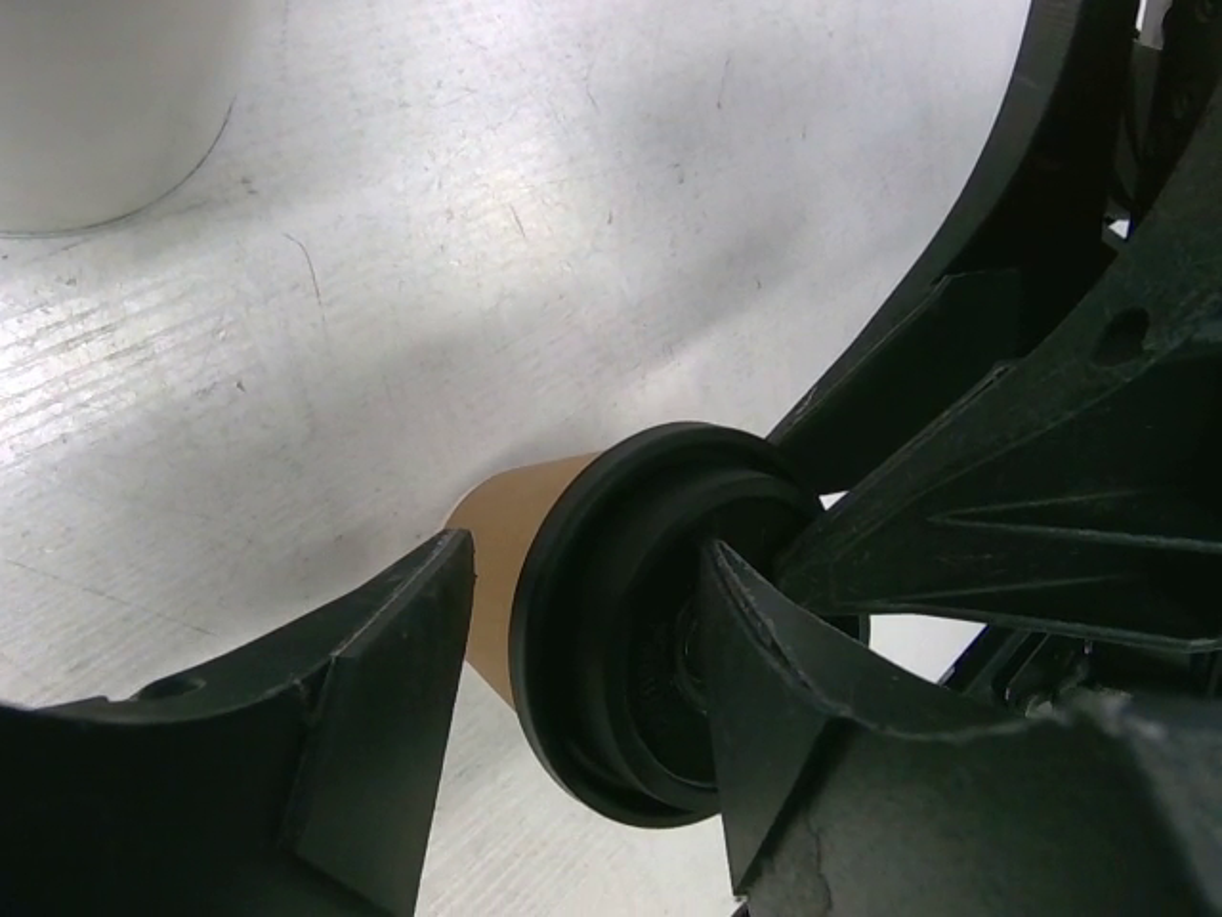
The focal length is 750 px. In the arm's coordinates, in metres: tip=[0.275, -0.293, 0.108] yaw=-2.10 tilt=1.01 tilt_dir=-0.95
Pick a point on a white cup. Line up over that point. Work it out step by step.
White cup: pixel (117, 86)
Going straight down, the gripper lands at: (581, 553)
Error right in the picture ≈ -0.079 m
Error up in the picture ≈ 0.079 m
Picture right, in the arm's axes = (cos(yaw), sin(yaw)) = (cos(-2.10), sin(-2.10)) = (-0.505, -0.863)
Picture up, in the arm's axes = (-sin(yaw), cos(yaw)) = (0.863, -0.505)
Move = error right * picture right + error up * picture up = -0.079 * (-0.505, -0.863) + 0.079 * (0.863, -0.505) = (0.108, 0.028) m
New position = tip + move = (0.275, -0.293) + (0.108, 0.028) = (0.383, -0.265) m
Length of the move = sqrt(0.108^2 + 0.028^2) = 0.112 m
Lined up before the move (within 0.02 m)? 0.112 >= 0.02, so no
